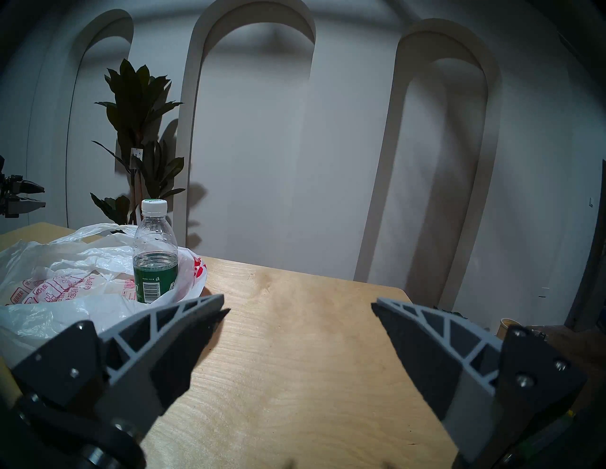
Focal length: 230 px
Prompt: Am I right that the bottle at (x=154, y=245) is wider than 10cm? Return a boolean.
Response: False

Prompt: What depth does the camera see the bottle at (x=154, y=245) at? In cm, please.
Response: 29.0cm

